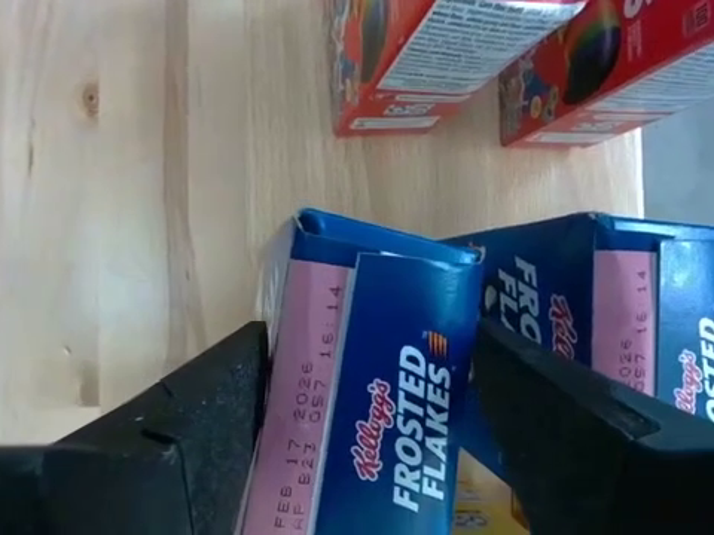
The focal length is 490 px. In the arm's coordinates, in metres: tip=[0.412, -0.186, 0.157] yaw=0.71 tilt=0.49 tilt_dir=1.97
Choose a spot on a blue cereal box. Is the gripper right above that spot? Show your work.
Blue cereal box: pixel (377, 388)
Spot straight below the gripper: (384, 346)
Error right in the picture ≈ -0.007 m
Error up in the picture ≈ -0.006 m
Picture right, in the arm's axes = (cos(yaw), sin(yaw)) = (cos(0.71), sin(0.71)) = (0.758, 0.652)
Picture up, in the arm's axes = (-sin(yaw), cos(yaw)) = (-0.652, 0.758)
Move = error right × picture right + error up × picture up = -0.007 × (0.758, 0.652) + (-0.006) × (-0.652, 0.758) = (-0.001, -0.009) m
Goal = tip + move = (0.412, -0.186) + (-0.001, -0.009) = (0.411, -0.195) m
Distance to move = √((-0.001)² + (-0.009)²) = 0.009 m
Lined up (within 0.02 m)? 0.009 < 0.02, so yes
